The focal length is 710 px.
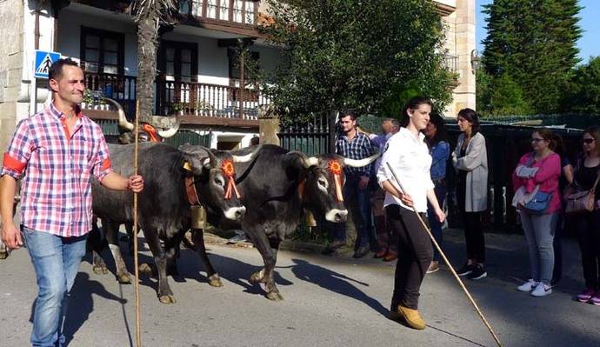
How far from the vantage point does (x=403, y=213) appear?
252 inches

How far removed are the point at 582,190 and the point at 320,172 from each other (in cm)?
281

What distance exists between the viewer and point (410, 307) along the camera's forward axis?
640cm

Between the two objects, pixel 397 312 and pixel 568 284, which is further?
pixel 568 284

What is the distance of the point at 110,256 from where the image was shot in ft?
33.1

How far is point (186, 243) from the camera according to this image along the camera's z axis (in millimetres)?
9680

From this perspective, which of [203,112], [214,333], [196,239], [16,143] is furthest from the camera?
[203,112]

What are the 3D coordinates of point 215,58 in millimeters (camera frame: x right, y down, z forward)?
(-3129, -4237, 26078)

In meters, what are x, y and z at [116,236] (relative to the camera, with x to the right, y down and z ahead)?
(-2.23, 0.76, 8.55)

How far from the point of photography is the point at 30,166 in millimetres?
4621

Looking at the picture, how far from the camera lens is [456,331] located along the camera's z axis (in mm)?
6426

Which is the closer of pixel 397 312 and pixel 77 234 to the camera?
pixel 77 234

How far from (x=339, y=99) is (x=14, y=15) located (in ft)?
37.4

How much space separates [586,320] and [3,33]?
19977 millimetres

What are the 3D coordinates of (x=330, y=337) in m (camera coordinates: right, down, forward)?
(0.27, 1.43, 6.14)

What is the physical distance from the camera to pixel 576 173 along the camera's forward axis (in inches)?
306

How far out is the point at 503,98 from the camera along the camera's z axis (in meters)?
45.1

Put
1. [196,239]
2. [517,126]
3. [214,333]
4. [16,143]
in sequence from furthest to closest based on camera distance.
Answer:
[517,126], [196,239], [214,333], [16,143]

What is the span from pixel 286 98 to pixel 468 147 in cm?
737

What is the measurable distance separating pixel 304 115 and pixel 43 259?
11.4 m

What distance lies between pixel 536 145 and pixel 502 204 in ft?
14.3

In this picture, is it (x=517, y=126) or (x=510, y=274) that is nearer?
(x=510, y=274)

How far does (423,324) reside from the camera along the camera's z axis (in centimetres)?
641
